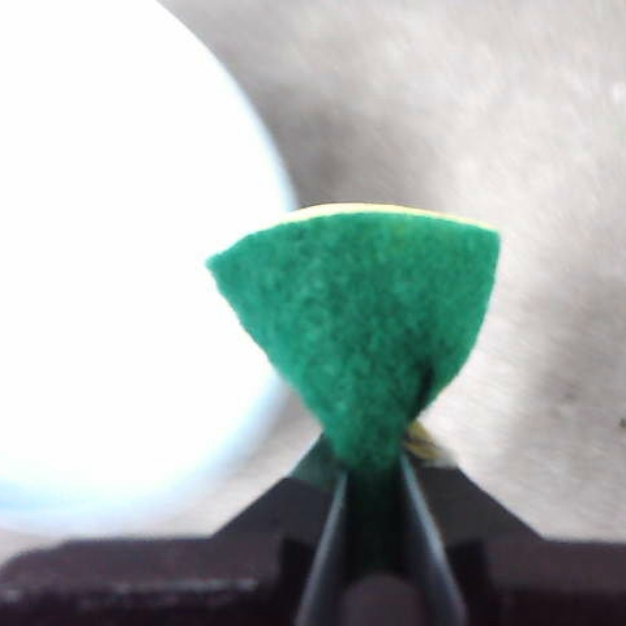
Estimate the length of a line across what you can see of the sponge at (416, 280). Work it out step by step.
Actual size ~ 5.3 cm
Edge pixels: (283, 375), (489, 228)
Apparent size = sqrt((489 - 283)**2 + (375 - 228)**2) = 253 px
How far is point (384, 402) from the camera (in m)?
0.103
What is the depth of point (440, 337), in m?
0.110
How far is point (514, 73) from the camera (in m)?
0.313
